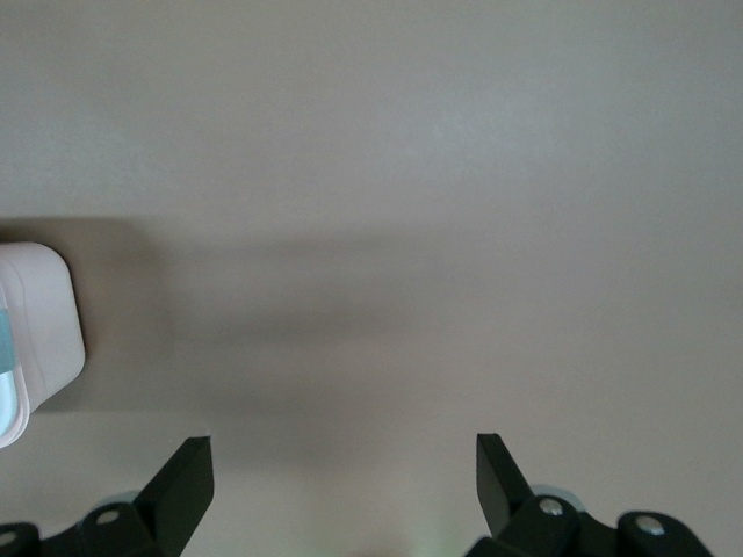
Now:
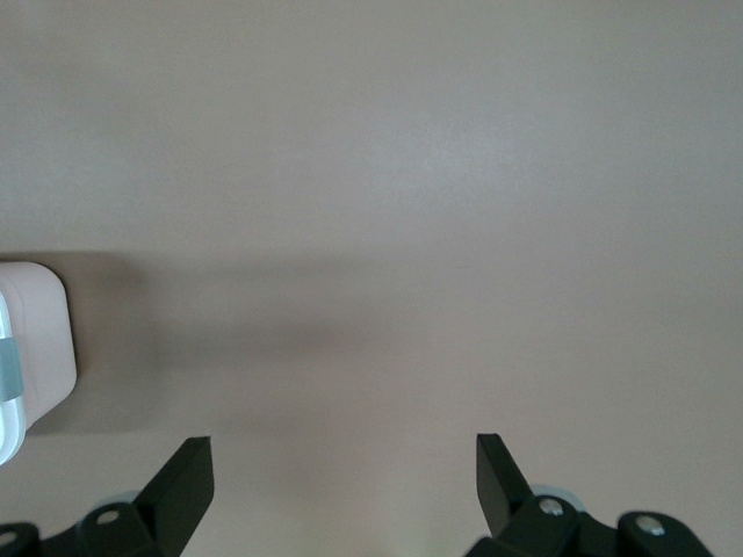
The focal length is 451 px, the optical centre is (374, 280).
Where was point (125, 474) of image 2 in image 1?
[138, 452]
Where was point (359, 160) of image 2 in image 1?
[364, 127]
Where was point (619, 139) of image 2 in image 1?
[654, 95]
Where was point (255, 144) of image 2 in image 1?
[254, 113]
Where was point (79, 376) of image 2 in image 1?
[88, 356]
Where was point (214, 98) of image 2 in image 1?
[209, 64]
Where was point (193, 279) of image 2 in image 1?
[195, 256]
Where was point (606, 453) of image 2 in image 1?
[634, 439]
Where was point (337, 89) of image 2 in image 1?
[338, 50]
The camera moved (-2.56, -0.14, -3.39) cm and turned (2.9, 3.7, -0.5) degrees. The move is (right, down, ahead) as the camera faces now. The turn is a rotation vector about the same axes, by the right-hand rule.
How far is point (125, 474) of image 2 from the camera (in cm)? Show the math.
In image 1: (138, 452)
Lens distortion: small
Corrected for the turn = (138, 452) rotated by (-2.9, -3.7, 0.5) degrees = (92, 483)
Parallax in x = 92 - 125 = -33 px
Pixels from centre = 92 - 374 = -282 px
Depth = (focal length × move right - pixels from centre × move ahead) / parallax = (451 × (-2.56) - (-282) × (-3.39)) / (-33) = (-1154.56 - 955.98) / (-33) = -2110.54 / (-33) = 64.0 cm
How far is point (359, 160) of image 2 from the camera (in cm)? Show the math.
In image 1: (364, 127)
Lens distortion: small
Corrected for the turn = (364, 127) rotated by (-2.9, -3.7, 0.5) degrees = (336, 151)
Parallax in x = 336 - 359 = -23 px
Pixels from centre = 336 - 374 = -38 px
Depth = (focal length × move right - pixels from centre × move ahead) / parallax = (451 × (-2.56) - (-38) × (-3.39)) / (-23) = (-1154.56 - 128.82) / (-23) = -1283.38 / (-23) = 55.8 cm
